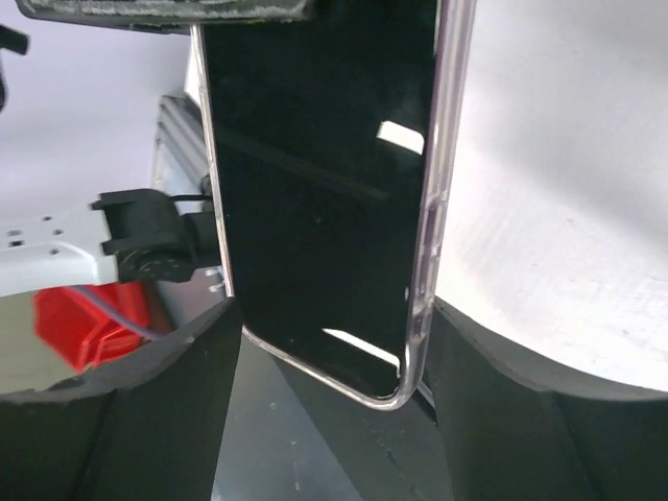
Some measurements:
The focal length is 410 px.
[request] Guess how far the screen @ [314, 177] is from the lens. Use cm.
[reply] Around 10.1cm.
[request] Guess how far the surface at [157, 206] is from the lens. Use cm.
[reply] Around 38.7cm.
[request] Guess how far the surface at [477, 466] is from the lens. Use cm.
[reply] Around 9.3cm.
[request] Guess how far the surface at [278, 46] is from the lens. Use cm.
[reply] Around 9.2cm.
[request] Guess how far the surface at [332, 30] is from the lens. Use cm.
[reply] Around 8.3cm.
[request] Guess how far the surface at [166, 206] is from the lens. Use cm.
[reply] Around 39.5cm.
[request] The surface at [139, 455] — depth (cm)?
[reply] Around 7.2cm.
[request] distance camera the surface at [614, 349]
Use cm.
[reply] Around 20.0cm.
